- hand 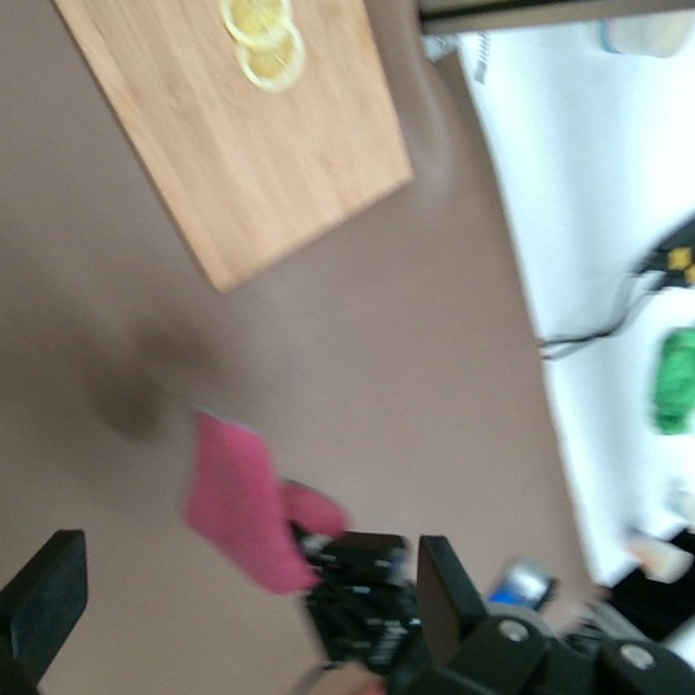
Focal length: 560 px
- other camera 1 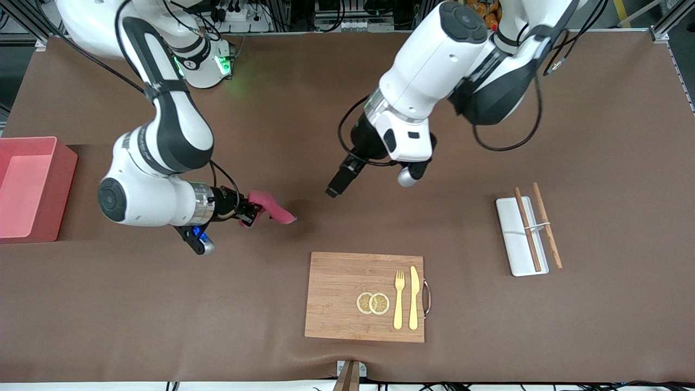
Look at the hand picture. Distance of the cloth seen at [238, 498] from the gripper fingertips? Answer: 25.4 centimeters.
